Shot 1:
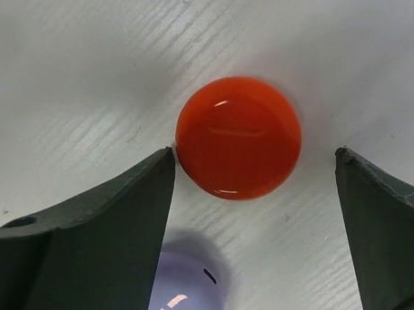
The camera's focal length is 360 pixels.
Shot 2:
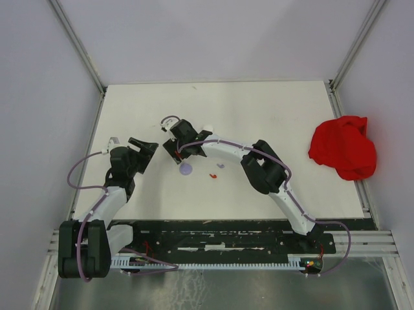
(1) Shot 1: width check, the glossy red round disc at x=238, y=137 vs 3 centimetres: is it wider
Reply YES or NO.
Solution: YES
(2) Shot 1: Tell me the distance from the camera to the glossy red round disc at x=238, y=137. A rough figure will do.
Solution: 13 centimetres
